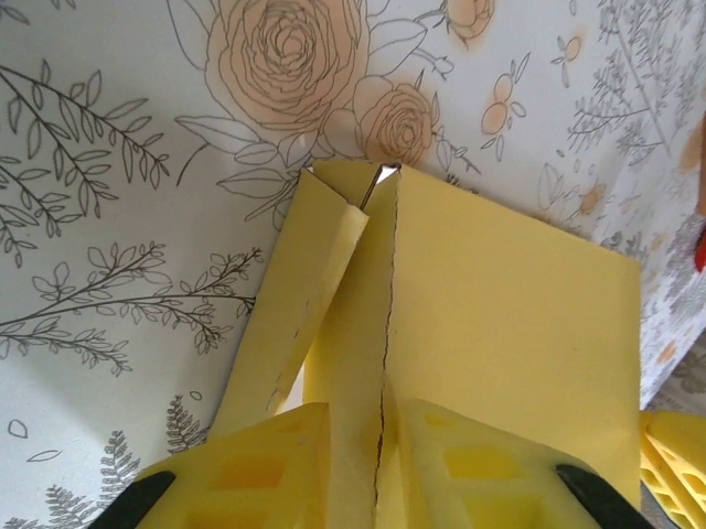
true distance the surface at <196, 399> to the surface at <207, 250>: 5 cm
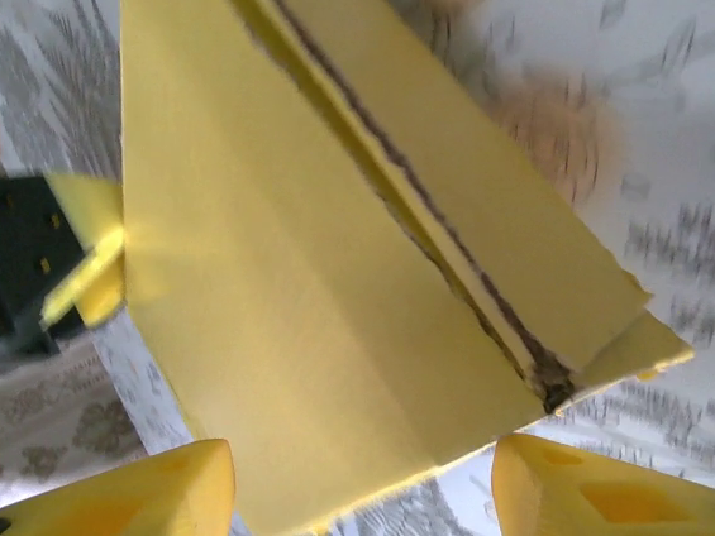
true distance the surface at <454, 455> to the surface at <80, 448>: 64 cm
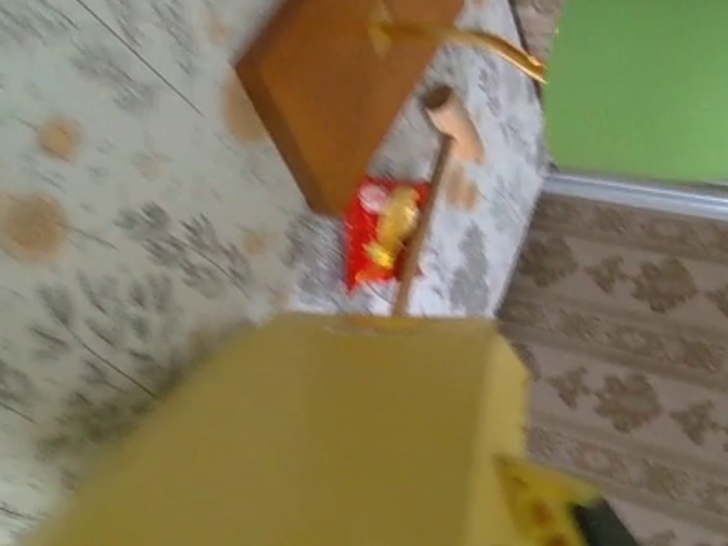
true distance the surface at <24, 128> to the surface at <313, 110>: 17 cm
